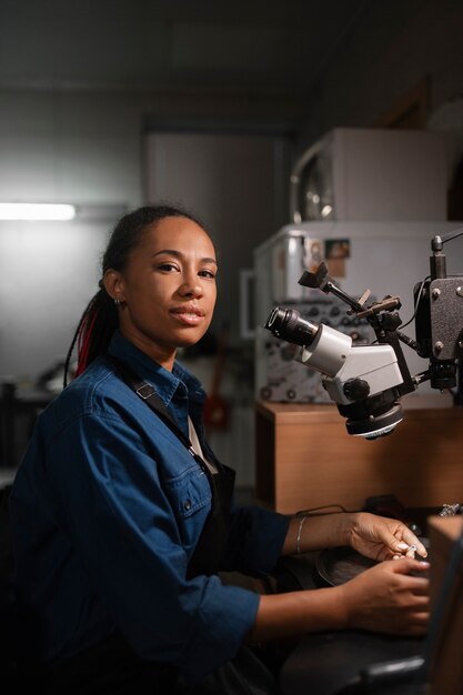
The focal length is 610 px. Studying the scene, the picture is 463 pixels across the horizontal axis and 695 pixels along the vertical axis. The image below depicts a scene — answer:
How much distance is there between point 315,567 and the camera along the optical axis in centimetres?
103

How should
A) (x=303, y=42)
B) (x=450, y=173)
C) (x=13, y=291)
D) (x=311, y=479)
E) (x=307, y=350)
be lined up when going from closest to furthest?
(x=307, y=350) < (x=311, y=479) < (x=450, y=173) < (x=303, y=42) < (x=13, y=291)

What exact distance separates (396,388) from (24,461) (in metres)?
0.60

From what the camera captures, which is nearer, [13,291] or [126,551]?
[126,551]

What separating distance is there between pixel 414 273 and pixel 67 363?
1056 millimetres

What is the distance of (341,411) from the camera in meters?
1.02

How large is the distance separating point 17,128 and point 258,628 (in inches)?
153

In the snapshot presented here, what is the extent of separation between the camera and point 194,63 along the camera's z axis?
3.60 metres

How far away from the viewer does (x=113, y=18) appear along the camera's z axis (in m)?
3.04

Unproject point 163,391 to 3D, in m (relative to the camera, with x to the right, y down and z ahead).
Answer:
(-0.12, 0.08, 1.06)

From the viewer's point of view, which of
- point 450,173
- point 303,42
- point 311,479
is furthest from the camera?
point 303,42

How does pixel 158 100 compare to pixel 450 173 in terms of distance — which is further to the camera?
pixel 158 100

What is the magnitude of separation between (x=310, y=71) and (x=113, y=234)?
303 centimetres

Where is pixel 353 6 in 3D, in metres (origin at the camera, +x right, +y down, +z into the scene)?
(0.59, -1.65, 2.96)

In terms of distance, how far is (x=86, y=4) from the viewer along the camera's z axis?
292cm

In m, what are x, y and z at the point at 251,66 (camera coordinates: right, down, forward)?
(0.12, -1.67, 3.63)

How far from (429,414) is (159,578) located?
836mm

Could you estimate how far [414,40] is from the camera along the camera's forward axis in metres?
2.44

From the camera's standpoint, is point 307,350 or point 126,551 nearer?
point 126,551

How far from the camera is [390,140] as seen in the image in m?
2.06

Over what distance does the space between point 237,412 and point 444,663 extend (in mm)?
3033

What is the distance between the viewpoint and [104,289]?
1134 mm

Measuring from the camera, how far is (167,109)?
405cm
